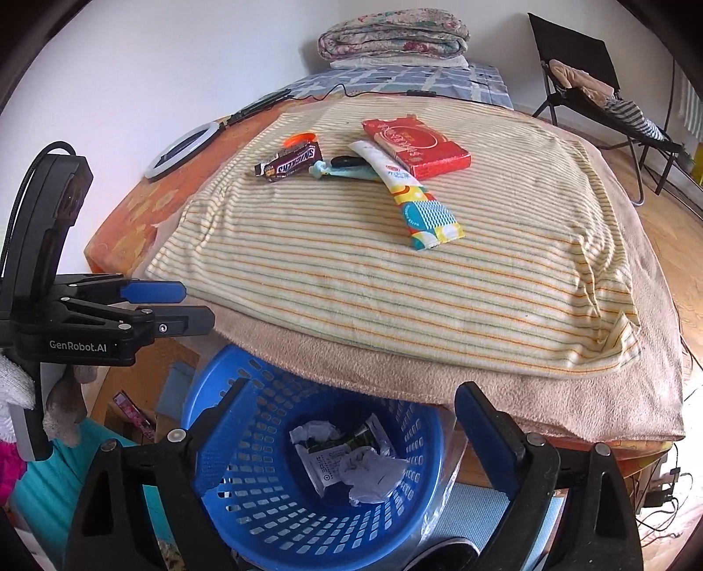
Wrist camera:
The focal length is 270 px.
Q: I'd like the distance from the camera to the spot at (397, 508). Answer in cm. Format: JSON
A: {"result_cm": 20.3}
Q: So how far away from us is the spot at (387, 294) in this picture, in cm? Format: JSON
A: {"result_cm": 19.3}
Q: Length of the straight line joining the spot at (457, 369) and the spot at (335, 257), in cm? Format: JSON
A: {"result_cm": 12.8}
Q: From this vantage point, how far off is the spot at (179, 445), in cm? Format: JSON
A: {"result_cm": 6.2}
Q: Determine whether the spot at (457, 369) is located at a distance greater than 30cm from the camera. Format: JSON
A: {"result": false}
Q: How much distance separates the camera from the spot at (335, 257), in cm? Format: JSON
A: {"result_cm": 21.8}
